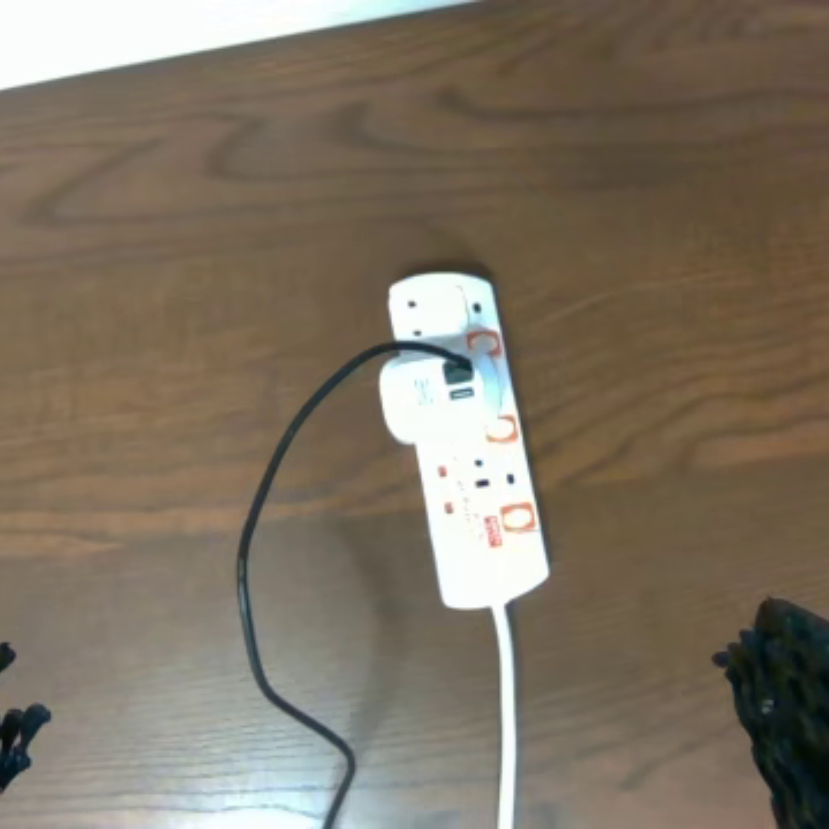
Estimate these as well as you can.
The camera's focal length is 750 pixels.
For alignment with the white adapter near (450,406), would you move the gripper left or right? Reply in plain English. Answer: With respect to the fingers, the white adapter near (450,406) is located on the right.
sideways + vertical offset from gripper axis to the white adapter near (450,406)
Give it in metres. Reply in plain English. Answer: The alignment correction needed for the white adapter near (450,406) in the gripper's own frame is 0.059 metres to the right and 0.104 metres down.
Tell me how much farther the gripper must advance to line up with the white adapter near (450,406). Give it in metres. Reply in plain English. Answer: The remaining forward travel before the fingers are even with the white adapter near (450,406) is 0.319 metres.
